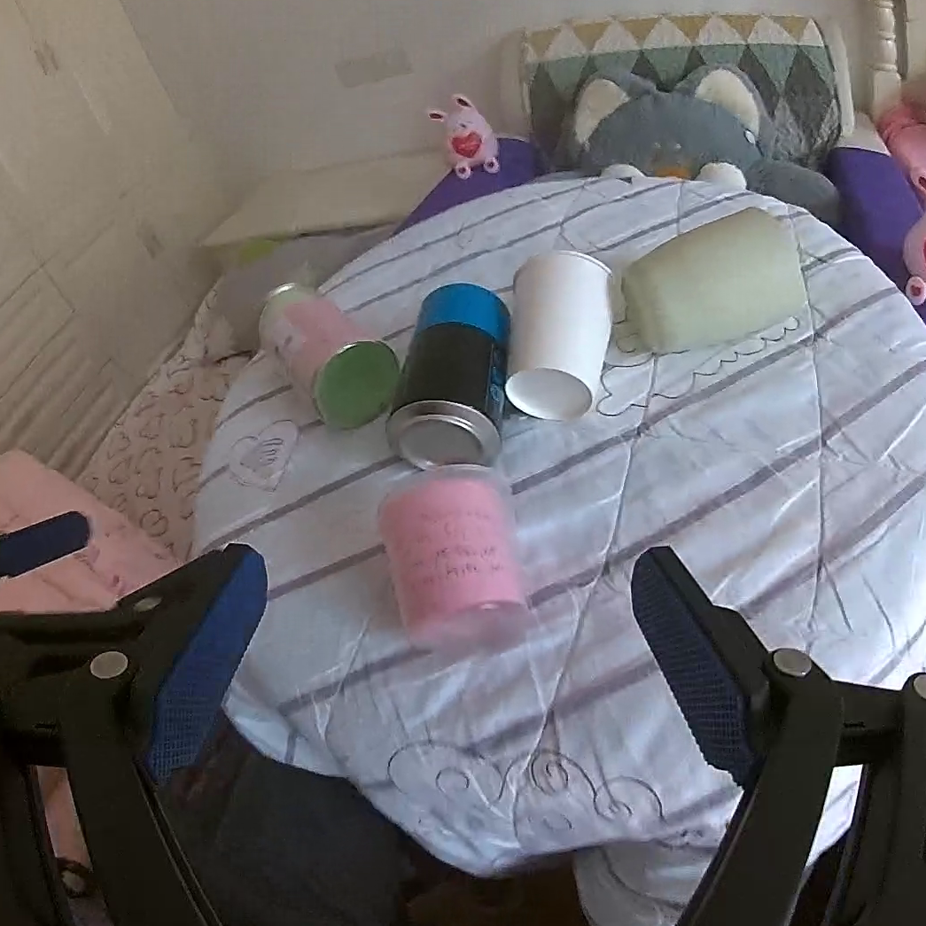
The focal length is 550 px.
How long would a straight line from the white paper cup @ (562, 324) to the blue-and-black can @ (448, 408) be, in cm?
Just about 8.4 centimetres.
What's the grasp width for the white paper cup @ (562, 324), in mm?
Close to 58 millimetres.
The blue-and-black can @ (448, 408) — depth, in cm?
Maybe 29.1 centimetres.
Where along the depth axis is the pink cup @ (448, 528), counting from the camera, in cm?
About 23.5 centimetres from the camera.
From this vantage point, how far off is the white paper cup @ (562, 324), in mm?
The depth is 311 millimetres.
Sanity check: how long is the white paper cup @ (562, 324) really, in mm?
I'd guess 106 millimetres.
